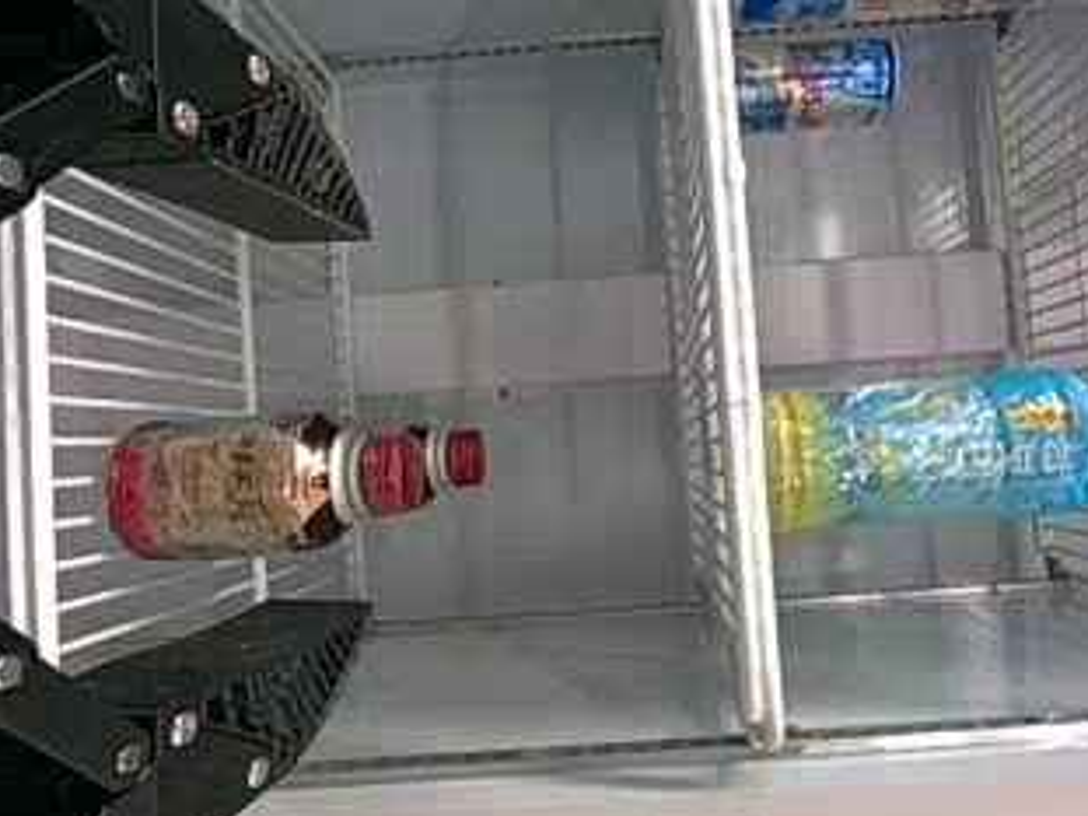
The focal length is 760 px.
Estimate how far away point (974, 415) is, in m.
0.328
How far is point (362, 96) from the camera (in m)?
0.649
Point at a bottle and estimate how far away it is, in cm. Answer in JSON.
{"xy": [1002, 446], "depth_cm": 32.2}
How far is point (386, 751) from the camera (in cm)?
35.2
